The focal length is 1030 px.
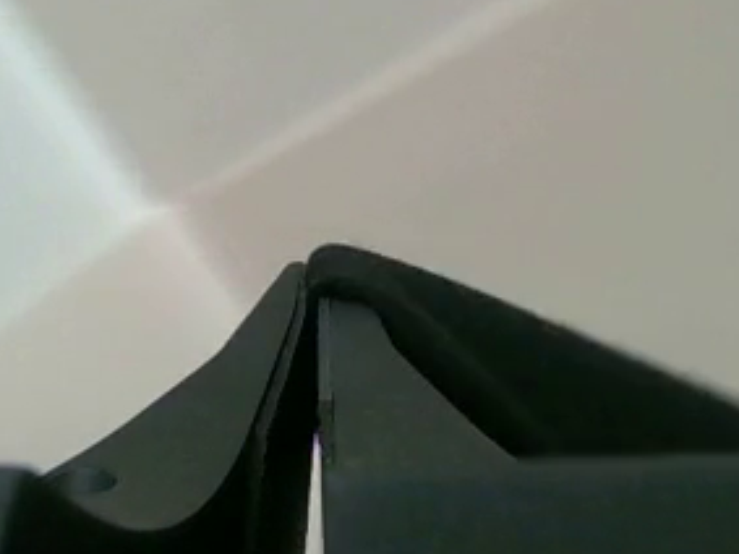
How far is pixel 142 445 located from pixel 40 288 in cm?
94.3

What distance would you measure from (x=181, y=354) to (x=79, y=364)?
0.105 meters

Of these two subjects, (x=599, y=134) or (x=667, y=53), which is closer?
(x=667, y=53)

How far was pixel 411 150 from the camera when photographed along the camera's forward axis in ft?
2.441

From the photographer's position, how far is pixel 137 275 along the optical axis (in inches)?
40.96

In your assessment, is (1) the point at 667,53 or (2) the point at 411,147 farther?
(2) the point at 411,147

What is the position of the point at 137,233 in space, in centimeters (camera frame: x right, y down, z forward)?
(-23.6, -4.5, 104.3)

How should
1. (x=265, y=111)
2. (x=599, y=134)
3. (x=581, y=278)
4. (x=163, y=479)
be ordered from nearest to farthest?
1. (x=163, y=479)
2. (x=599, y=134)
3. (x=581, y=278)
4. (x=265, y=111)

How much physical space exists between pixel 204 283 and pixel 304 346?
921 mm

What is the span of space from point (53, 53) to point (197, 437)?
0.946 m

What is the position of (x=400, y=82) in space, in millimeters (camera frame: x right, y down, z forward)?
(22, -139, 724)

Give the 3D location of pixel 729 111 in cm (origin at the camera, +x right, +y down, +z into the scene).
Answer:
(20.2, -9.3, 57.0)

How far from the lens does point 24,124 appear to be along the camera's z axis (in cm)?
101.7

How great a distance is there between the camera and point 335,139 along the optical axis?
2.603 ft

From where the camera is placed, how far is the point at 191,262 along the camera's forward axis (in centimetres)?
101.6

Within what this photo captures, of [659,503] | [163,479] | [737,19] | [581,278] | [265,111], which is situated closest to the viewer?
[659,503]

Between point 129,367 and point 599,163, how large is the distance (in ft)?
1.801

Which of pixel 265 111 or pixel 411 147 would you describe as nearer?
pixel 411 147

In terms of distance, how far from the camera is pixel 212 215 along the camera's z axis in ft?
3.119

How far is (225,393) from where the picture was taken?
98mm

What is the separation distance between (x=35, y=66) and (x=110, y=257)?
0.674 ft

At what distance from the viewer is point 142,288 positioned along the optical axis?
1.040 metres

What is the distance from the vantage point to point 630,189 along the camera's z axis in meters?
0.639
